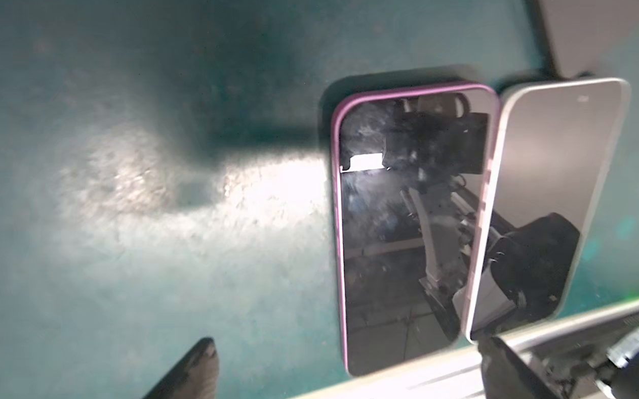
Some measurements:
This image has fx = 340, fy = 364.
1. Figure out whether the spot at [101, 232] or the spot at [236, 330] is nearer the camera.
the spot at [101, 232]
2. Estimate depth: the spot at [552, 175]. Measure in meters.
approx. 0.167 metres
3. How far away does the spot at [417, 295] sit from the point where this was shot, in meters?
approx. 0.181 metres
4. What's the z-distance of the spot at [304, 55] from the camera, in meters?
approx. 0.121 metres
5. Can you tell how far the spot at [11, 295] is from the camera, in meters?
approx. 0.137 metres
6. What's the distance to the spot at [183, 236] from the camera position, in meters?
approx. 0.142 metres
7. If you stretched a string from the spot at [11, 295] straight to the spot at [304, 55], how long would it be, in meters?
approx. 0.134 metres
